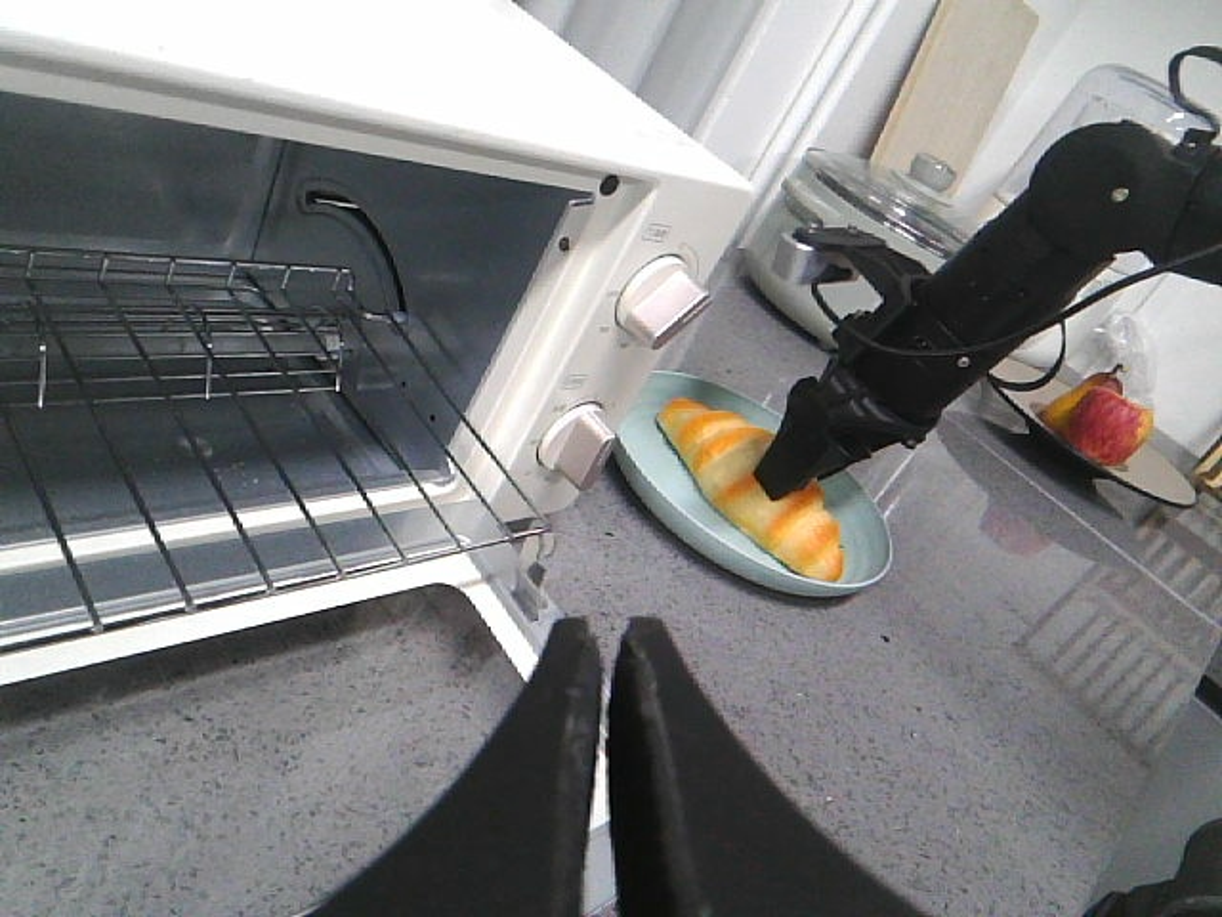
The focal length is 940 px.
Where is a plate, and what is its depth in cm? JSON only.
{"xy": [749, 562], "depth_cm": 49.2}
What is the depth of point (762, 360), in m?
0.763
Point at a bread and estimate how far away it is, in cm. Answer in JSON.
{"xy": [718, 447], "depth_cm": 57.4}
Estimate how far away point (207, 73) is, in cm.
21.5
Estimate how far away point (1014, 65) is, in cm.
122.8
